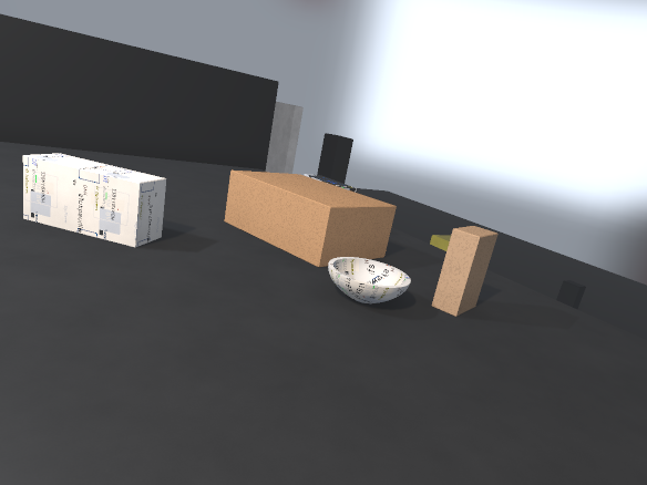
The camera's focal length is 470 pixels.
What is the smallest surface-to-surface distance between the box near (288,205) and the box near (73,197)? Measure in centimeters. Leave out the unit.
11.9
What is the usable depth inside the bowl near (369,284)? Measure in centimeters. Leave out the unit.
2.2
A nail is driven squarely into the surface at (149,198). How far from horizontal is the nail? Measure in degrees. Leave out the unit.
0
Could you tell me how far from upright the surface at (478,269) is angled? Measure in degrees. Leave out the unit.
0
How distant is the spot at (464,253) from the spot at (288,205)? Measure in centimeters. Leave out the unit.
21.7
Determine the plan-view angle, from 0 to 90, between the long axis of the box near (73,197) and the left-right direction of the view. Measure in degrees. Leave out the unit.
12
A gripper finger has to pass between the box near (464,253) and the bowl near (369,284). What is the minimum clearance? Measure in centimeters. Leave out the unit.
3.2
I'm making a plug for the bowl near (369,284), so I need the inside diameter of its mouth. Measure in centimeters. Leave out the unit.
7.4
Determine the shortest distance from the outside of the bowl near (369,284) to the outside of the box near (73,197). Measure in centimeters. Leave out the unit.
19.6
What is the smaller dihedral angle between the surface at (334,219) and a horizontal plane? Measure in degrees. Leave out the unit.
89
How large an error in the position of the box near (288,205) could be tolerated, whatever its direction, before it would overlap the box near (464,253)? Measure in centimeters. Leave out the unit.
12.6
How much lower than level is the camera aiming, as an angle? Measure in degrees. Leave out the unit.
15
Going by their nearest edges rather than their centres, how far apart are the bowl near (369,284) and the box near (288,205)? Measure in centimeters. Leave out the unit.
4.2
